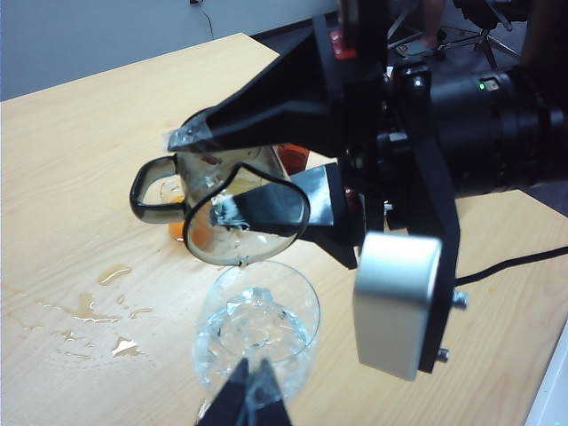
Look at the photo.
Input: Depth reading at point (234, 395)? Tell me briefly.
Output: Looks like 8.4cm.
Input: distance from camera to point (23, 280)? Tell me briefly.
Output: Approximately 42.8cm.
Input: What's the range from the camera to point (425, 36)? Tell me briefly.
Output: It's roughly 277.1cm from the lens.
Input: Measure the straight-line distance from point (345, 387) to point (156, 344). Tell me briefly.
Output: Close to 19.2cm.
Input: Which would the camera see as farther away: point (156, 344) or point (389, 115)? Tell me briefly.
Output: I think point (156, 344).
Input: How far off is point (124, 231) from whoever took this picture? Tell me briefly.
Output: Roughly 49.2cm from the viewpoint.
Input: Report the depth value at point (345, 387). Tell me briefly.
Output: I'd say 40.1cm.
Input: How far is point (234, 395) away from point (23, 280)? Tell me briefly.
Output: Close to 44.0cm.
